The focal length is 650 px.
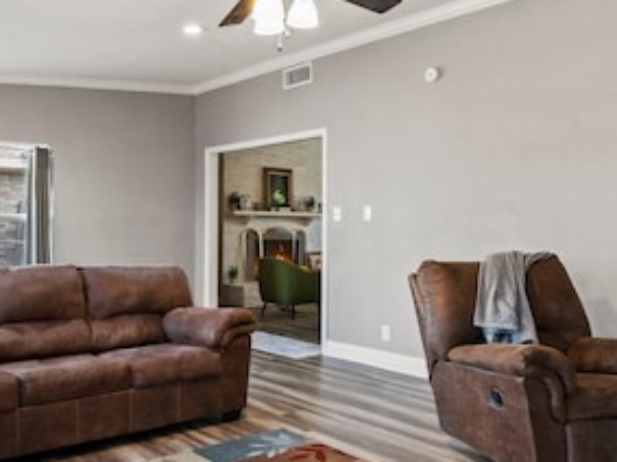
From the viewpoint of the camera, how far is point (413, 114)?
5111mm

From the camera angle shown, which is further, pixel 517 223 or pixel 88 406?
pixel 517 223

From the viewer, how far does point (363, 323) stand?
5479mm

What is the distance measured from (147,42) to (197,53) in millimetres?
553

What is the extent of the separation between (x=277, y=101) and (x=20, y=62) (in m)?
2.39

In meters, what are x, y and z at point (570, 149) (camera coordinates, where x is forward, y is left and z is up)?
(4.26, -1.58, 0.50)

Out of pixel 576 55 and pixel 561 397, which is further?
pixel 576 55

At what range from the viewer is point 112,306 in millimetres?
3999

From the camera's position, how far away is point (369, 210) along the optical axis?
544 cm

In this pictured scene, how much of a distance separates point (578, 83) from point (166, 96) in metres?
4.30

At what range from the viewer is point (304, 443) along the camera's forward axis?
11.4 ft

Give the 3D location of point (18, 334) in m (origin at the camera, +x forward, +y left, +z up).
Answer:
(3.55, 1.67, -0.59)

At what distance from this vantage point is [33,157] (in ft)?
20.4

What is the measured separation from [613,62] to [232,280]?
588 cm

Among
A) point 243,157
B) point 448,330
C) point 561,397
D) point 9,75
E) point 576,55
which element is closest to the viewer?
point 561,397

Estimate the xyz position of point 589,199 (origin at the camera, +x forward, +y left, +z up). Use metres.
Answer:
(4.17, -1.67, 0.19)

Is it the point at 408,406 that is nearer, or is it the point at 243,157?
the point at 408,406

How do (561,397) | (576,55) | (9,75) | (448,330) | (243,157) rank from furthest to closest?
(243,157), (9,75), (576,55), (448,330), (561,397)

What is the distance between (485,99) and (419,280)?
1.68 meters

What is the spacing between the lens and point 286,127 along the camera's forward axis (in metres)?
6.12

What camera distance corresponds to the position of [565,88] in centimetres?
428

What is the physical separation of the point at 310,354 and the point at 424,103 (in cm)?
238

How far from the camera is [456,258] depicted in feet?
15.7
